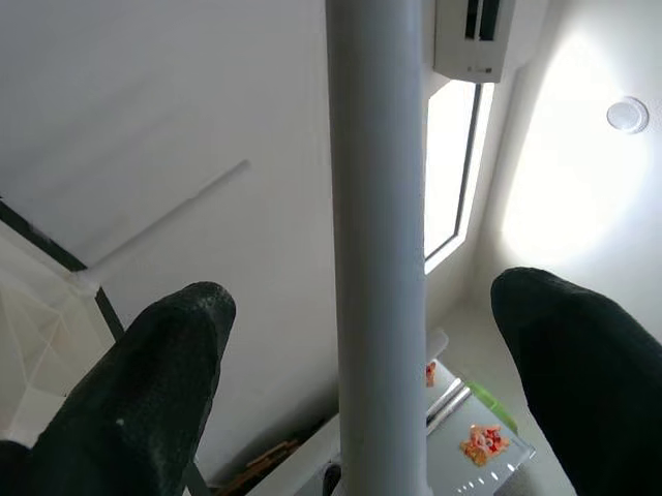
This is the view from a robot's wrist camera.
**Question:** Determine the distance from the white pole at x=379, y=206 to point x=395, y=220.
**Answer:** 0.4 centimetres.

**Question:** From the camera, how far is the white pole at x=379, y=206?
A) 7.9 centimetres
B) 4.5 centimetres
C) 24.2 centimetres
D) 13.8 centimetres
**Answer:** A)

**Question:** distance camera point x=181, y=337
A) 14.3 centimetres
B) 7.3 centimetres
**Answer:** B)

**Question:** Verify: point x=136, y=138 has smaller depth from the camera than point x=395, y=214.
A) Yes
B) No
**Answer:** B)

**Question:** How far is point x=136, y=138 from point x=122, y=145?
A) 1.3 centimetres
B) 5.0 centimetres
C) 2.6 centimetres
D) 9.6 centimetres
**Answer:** C)

